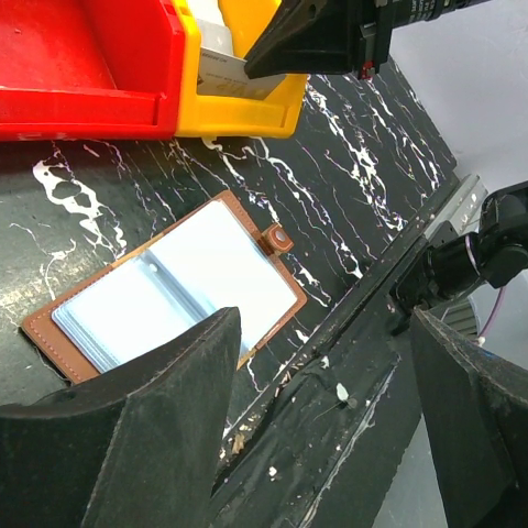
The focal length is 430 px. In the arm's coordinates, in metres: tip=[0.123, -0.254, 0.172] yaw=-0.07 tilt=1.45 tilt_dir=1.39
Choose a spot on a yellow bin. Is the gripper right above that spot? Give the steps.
Yellow bin: at (207, 116)
Going straight down, the gripper lands at: (138, 398)
Offset right in the image ~ -0.013 m (as if seen from straight overhead; perspective puts the point's pixel right of the landing spot)
Offset up in the image ~ 0.190 m
Image right, in the arm's axes = (cos(yaw), sin(yaw)) = (cos(-0.07), sin(-0.07)) = (0.998, -0.070)
Image up, in the arm's axes = (-sin(yaw), cos(yaw)) = (0.070, 0.998)
Move = offset right * image right + offset up * image up = -0.013 * (0.998, -0.070) + 0.190 * (0.070, 0.998) = (0.000, 0.191) m
Target = tip + move = (0.123, -0.254) + (0.000, 0.191) = (0.123, -0.063) m
Distance to move = sqrt(0.000**2 + 0.191**2) = 0.191 m
Lined up (within 0.02 m)? 0.191 >= 0.02, so no
